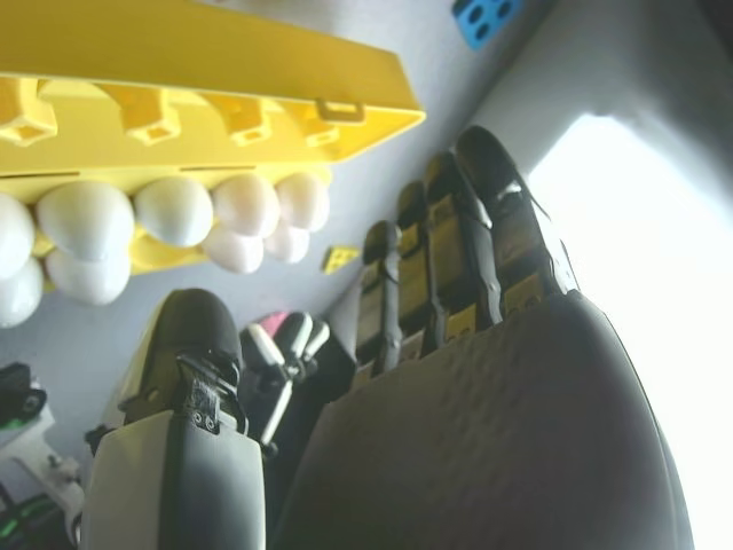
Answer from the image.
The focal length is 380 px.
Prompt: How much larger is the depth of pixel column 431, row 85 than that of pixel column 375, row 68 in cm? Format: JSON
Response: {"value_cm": 12.0}

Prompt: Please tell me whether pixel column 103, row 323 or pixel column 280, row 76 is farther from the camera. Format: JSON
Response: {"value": "pixel column 103, row 323"}

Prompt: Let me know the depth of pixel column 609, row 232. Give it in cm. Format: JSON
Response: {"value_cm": 34.4}

